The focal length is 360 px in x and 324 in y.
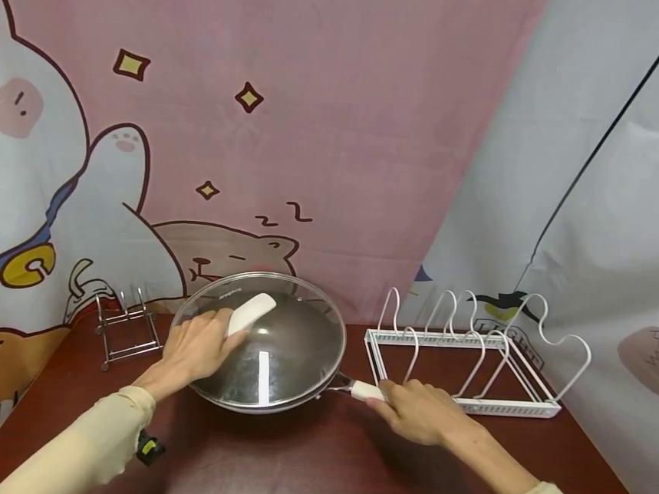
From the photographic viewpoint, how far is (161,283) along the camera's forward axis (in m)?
0.75

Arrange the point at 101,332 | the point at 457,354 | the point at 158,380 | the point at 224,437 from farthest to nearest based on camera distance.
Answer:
the point at 457,354
the point at 101,332
the point at 224,437
the point at 158,380

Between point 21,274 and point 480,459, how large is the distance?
72.4 cm

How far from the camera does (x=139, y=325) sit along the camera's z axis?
0.72 meters

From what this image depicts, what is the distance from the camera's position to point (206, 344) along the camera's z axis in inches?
19.11

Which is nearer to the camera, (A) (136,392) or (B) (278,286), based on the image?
(A) (136,392)

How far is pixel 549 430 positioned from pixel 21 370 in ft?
3.16

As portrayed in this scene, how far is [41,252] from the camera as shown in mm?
557

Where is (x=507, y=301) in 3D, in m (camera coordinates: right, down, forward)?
(0.378, 0.131, 0.845)

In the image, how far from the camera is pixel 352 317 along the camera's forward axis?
0.84 metres

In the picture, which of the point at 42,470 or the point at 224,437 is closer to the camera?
the point at 42,470

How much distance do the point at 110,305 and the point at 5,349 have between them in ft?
0.85

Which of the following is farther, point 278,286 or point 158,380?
point 278,286

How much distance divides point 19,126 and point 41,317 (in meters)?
0.38

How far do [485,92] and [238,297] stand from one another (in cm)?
57.4

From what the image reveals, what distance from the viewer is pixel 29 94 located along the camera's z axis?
1.542ft

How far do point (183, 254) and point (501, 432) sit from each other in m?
0.70

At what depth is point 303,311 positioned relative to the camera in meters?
0.76

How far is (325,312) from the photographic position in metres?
0.78

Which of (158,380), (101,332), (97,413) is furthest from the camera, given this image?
(101,332)

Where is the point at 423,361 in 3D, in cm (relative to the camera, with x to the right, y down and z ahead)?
(21.2, 29.5, 87.3)

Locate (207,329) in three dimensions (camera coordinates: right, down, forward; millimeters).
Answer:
(-177, 132, 502)

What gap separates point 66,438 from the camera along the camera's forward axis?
1.093ft
